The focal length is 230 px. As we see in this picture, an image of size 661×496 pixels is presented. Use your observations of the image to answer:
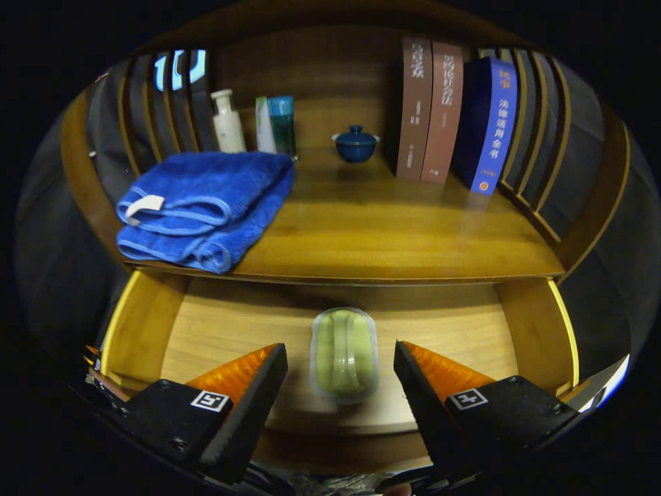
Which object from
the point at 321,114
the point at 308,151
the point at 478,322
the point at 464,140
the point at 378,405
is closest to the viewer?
the point at 378,405

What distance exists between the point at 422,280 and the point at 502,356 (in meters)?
0.185

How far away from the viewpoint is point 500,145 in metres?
0.201

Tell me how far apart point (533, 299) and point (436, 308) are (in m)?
0.128

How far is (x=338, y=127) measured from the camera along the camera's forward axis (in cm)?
37.9

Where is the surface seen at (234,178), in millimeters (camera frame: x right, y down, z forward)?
(-93, -78, 194)

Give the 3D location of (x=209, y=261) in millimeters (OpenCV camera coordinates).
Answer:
(-96, 11, 161)

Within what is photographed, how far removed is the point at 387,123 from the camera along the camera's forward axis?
14.15 inches

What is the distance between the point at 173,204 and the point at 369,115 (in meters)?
0.369

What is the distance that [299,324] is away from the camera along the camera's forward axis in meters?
0.254

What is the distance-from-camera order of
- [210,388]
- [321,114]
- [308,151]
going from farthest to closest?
[308,151]
[321,114]
[210,388]

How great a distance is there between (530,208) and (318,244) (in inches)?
11.22

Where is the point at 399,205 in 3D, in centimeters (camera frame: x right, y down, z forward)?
(7.8, -5.6, 24.5)

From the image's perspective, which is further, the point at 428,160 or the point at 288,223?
the point at 428,160

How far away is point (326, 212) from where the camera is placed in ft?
0.788

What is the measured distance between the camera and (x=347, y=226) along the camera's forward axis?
219 mm

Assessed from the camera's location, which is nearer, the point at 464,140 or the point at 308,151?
the point at 464,140

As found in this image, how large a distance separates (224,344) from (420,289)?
0.871 ft

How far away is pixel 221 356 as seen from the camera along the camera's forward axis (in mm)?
223

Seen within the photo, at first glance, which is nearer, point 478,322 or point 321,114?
point 478,322

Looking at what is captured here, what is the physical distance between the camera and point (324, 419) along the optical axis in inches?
6.46

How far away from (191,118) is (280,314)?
1.323 feet

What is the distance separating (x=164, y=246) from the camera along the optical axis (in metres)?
0.173
